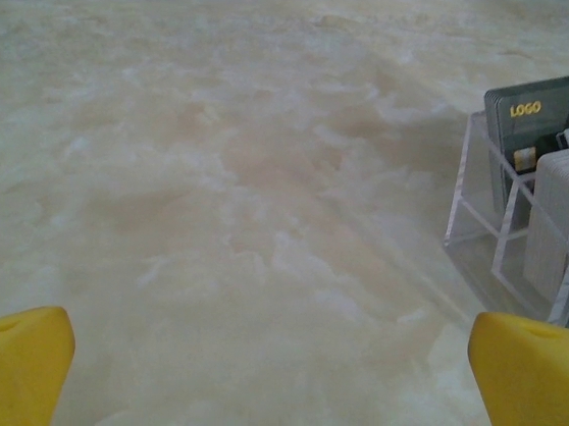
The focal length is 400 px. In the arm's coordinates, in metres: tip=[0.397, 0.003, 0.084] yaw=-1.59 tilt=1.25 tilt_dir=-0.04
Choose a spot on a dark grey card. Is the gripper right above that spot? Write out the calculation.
Dark grey card: pixel (550, 125)
Where the gripper would land: (258, 420)
Gap right in the picture ≈ 0.117 m
Gap up in the picture ≈ 0.093 m
Picture right, in the arm's axes = (cos(yaw), sin(yaw)) = (cos(-1.59), sin(-1.59)) = (-0.019, -1.000)
Picture up, in the arm's axes = (-sin(yaw), cos(yaw)) = (1.000, -0.019)
Move = gap right × picture right + gap up × picture up = 0.117 × (-0.019, -1.000) + 0.093 × (1.000, -0.019) = (0.091, -0.119) m
New position = tip + move = (0.397, 0.003) + (0.091, -0.119) = (0.488, -0.116) m
Length of the move = √(0.091² + (-0.119)²) = 0.150 m
Lined up (within 0.02 m)? 0.150 ≥ 0.02, so no
